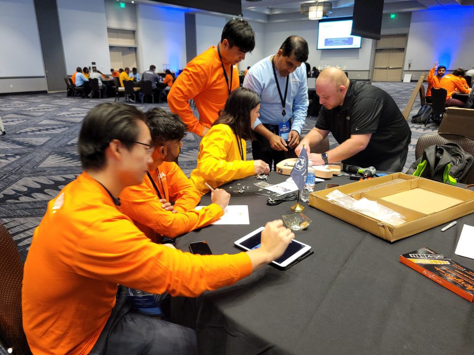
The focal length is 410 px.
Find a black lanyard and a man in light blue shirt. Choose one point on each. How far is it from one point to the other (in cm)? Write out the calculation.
Black lanyard: at (280, 91), depth ≈ 278.1 cm
Man in light blue shirt: at (279, 100), depth ≈ 282.5 cm
Offset across the image ≈ 5.7 cm
Depth offset = 282.5 − 278.1 = 4.4 cm
Straight-line distance = √(offset across the image² + depth offset²) = √(5.7² + 4.4²) = 7.2 cm
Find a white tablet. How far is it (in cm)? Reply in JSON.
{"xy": [281, 260], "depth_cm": 136.4}
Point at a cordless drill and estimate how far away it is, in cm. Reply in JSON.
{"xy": [359, 170], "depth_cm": 212.9}
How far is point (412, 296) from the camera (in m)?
1.222
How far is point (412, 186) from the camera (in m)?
1.908
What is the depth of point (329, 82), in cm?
236.7
